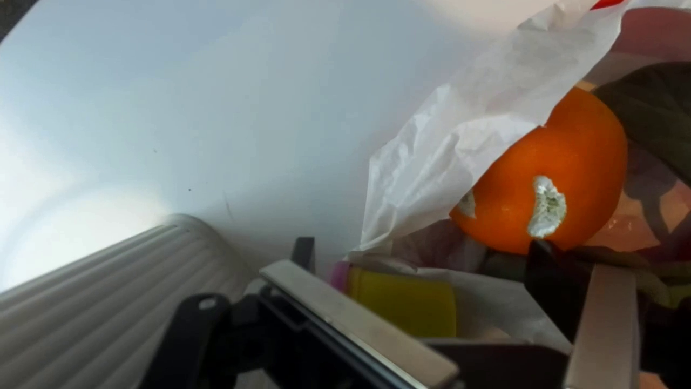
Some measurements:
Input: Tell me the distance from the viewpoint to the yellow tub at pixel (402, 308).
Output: 0.175 m.
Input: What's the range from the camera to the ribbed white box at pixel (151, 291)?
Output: 0.145 m.
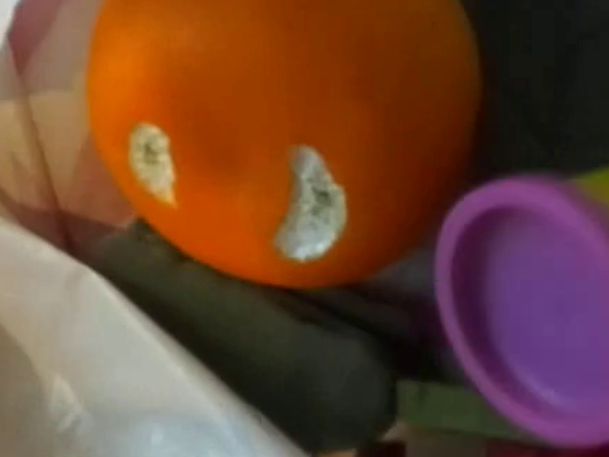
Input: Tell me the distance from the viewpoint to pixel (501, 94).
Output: 0.210 m.
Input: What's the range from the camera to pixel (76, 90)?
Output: 0.254 m.
